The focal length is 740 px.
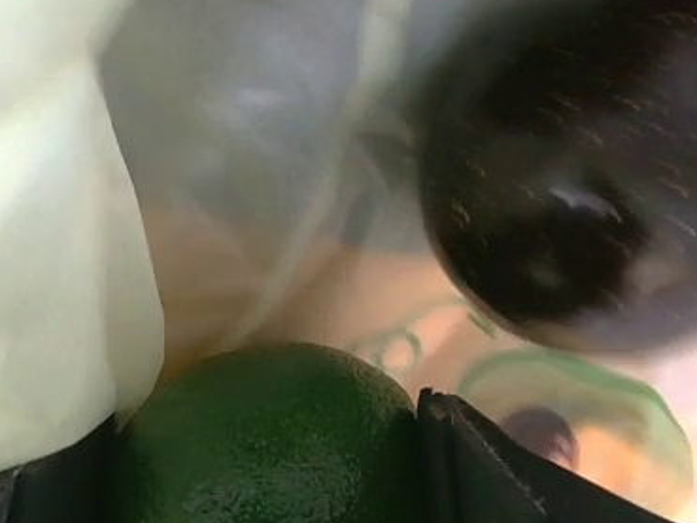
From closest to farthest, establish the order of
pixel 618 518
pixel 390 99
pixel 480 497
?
pixel 618 518 < pixel 480 497 < pixel 390 99

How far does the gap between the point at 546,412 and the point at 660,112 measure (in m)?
0.095

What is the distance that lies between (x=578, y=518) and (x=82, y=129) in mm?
91

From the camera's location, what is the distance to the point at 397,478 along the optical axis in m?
0.123

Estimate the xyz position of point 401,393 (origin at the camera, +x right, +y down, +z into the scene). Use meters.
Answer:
(0.010, 0.025, 0.140)

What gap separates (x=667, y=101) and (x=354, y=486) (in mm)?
72

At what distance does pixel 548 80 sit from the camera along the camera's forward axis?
4.35 inches

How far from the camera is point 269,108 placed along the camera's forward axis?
5.45 inches

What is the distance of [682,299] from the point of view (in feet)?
0.365

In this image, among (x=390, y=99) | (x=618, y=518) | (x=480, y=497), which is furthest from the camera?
(x=390, y=99)

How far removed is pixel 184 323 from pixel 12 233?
0.172 ft

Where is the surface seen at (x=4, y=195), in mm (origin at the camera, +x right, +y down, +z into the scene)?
(-53, -10, 111)

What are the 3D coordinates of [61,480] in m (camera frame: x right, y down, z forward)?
(-0.044, 0.033, 0.107)

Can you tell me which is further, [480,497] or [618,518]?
[480,497]

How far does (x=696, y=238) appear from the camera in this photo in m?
0.107

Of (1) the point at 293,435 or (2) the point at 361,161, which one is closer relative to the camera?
(1) the point at 293,435

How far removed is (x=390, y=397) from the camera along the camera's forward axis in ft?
0.440

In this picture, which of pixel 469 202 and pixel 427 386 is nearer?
pixel 469 202

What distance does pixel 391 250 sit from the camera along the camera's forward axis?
170mm

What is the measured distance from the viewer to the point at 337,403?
12.5 cm

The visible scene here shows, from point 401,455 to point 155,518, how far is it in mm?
42

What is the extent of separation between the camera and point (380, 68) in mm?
142
